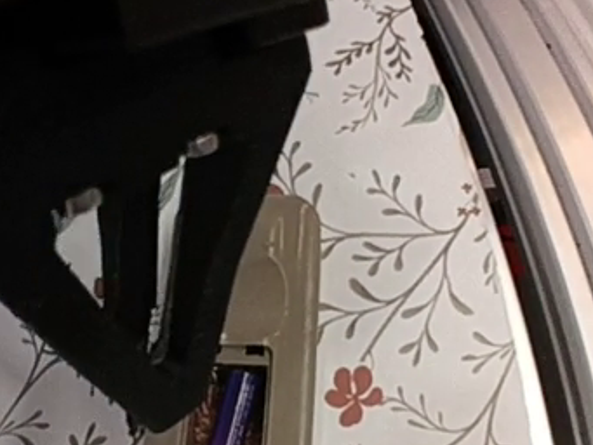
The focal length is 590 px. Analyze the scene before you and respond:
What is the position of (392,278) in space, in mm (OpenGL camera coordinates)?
(33, -19, -201)

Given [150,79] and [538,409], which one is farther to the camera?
[538,409]

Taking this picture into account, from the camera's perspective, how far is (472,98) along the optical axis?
0.246 metres

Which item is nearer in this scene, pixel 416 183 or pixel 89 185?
pixel 89 185

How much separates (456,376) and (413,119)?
0.103 meters

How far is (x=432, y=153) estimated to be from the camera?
0.740ft

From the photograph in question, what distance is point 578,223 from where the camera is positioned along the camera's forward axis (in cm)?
21.2

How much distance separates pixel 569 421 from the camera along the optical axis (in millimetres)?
186

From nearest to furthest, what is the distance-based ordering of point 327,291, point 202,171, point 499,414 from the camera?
point 202,171 < point 499,414 < point 327,291

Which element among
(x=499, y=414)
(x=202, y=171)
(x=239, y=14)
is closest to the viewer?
(x=239, y=14)

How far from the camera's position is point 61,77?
0.074 meters

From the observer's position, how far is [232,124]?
9.5 centimetres

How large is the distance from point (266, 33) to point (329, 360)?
0.124 meters

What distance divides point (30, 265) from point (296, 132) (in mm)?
162

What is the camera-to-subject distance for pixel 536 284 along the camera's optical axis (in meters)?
0.209

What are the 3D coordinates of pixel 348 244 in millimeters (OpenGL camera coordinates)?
(18, -7, -207)

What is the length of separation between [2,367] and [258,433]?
0.096 meters

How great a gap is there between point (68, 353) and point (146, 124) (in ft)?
0.129

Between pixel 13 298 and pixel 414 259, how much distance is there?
15.0 cm

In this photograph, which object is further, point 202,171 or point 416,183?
point 416,183

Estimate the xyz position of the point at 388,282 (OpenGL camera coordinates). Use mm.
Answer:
(32, -20, -200)

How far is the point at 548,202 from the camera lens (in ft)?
0.706

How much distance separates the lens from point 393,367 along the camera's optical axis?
7.32 inches
